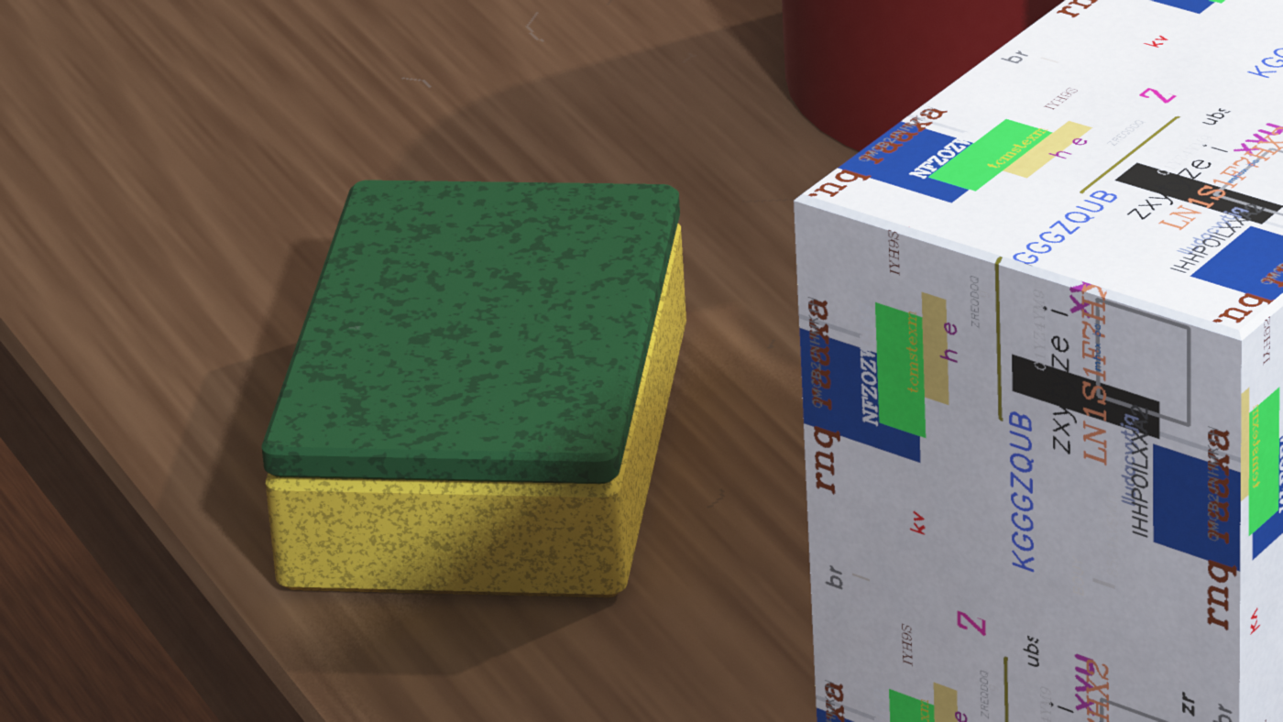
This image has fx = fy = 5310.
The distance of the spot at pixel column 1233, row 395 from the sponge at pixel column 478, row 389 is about 28.1 cm.
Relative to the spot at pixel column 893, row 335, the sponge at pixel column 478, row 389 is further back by 23.4 cm.
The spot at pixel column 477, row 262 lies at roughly 92.7 cm from the camera.
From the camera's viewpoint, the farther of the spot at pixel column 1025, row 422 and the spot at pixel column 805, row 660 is the spot at pixel column 805, row 660.
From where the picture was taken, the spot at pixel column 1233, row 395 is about 62.7 cm away.
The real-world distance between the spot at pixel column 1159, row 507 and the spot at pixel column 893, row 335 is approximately 4.0 cm.
